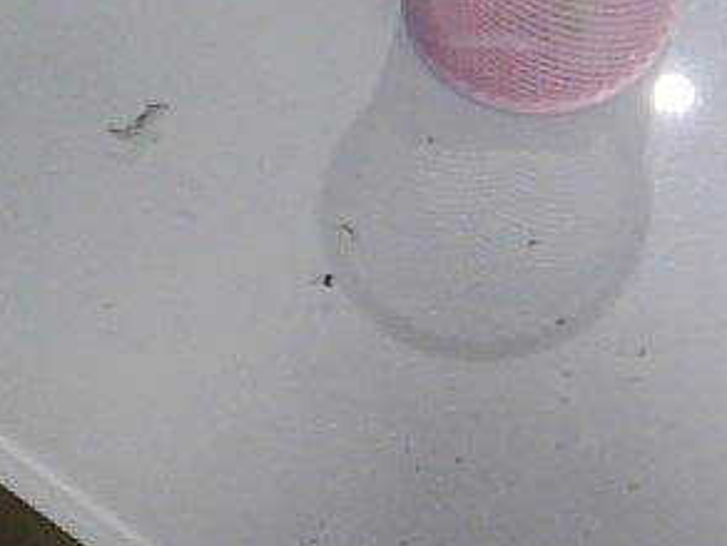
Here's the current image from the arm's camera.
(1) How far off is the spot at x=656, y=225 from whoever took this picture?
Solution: It's about 0.339 m away.
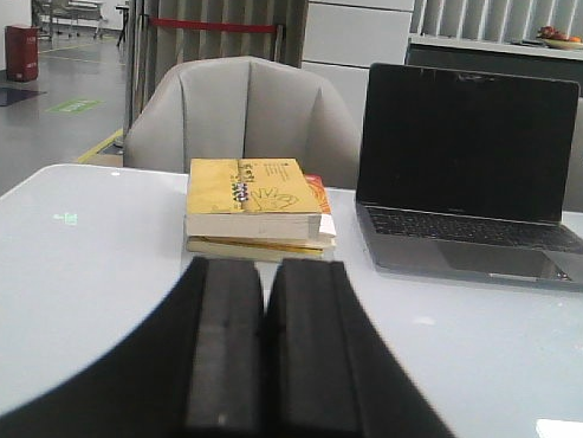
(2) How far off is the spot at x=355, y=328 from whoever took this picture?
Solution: It's about 0.094 m away.
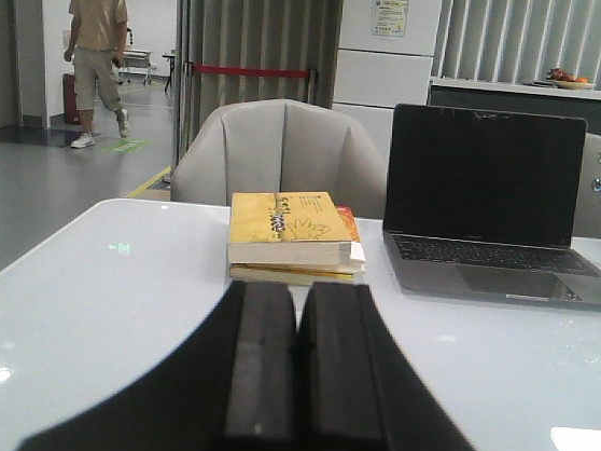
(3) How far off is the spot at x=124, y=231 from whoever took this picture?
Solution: It's about 0.788 m away.
